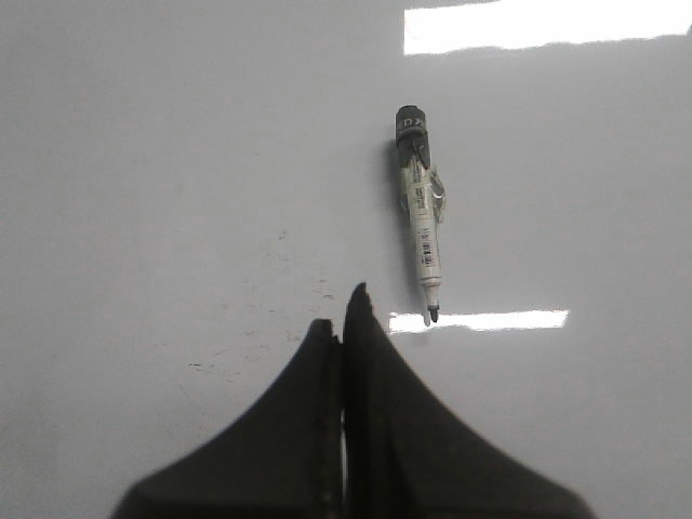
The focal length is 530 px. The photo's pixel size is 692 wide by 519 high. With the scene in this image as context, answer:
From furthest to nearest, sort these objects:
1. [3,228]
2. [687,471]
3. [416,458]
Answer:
[3,228] → [687,471] → [416,458]

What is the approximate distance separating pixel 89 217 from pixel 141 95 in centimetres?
9.1

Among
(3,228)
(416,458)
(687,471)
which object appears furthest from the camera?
(3,228)

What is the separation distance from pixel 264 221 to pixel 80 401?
15.7 centimetres

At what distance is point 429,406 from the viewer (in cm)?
8.4

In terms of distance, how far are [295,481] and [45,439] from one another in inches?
13.00

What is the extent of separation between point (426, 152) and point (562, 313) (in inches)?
5.20

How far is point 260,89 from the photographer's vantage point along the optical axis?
1.212 feet

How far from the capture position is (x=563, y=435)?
0.320 meters

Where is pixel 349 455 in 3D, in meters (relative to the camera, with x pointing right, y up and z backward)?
(0.001, -0.045, -0.109)

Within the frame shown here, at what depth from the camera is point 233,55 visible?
14.74 inches

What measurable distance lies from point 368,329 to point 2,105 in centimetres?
36.7

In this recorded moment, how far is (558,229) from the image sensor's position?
1.134ft

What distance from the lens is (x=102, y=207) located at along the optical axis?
35.3 centimetres

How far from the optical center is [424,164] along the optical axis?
0.330 metres

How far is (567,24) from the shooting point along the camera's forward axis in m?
0.375

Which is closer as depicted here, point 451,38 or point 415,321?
point 415,321

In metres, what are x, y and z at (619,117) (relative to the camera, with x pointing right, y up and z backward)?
(0.183, 0.080, -0.360)

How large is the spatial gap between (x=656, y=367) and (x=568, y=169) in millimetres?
134

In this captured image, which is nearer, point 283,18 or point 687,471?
point 687,471

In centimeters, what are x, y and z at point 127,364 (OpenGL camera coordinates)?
(-13.7, -8.0, -33.2)

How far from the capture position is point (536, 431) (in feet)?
1.051
